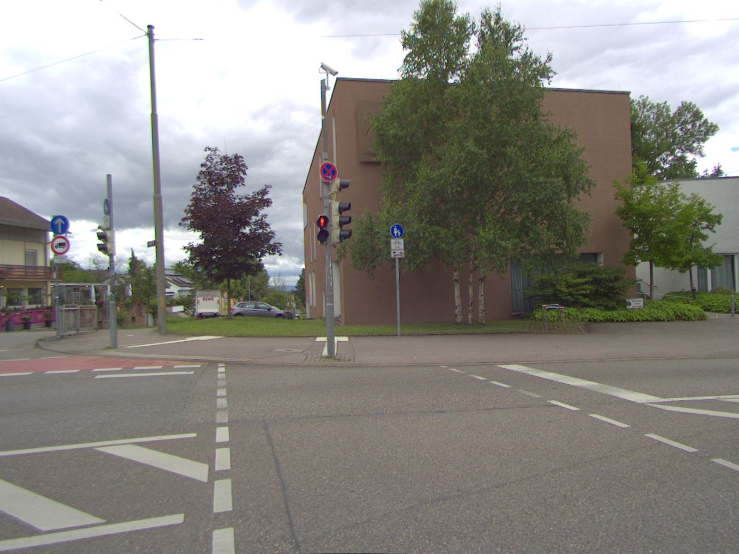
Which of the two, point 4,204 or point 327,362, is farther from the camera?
point 4,204

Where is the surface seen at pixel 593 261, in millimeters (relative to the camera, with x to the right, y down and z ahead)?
(9480, -600, 19529)

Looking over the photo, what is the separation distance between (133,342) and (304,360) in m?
6.06

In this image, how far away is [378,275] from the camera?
19.3 metres

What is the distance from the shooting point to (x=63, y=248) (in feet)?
45.2

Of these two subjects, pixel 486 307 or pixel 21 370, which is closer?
pixel 21 370

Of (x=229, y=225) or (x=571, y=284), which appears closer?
(x=571, y=284)

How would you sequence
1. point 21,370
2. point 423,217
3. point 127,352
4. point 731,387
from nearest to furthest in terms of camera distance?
point 731,387
point 21,370
point 127,352
point 423,217

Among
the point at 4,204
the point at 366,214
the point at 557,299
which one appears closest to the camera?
the point at 366,214

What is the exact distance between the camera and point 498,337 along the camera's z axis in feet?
41.2

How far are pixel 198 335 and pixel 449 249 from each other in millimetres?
8059

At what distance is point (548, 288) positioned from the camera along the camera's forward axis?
1931cm

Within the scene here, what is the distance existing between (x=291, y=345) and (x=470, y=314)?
37.0 ft

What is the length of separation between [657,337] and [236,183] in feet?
58.3

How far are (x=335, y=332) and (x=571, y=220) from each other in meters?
7.76

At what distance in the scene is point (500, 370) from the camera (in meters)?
7.97

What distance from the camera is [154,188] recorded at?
1541 cm

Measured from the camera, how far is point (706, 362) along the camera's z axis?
8.95 m

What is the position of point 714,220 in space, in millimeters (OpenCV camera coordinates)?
(17793, -2787, 23980)

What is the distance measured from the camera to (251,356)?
9.38 metres

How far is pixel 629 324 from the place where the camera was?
53.1 ft

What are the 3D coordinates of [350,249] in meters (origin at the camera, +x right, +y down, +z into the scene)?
(-0.68, -0.96, 16.18)

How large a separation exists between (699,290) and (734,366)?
18799 millimetres
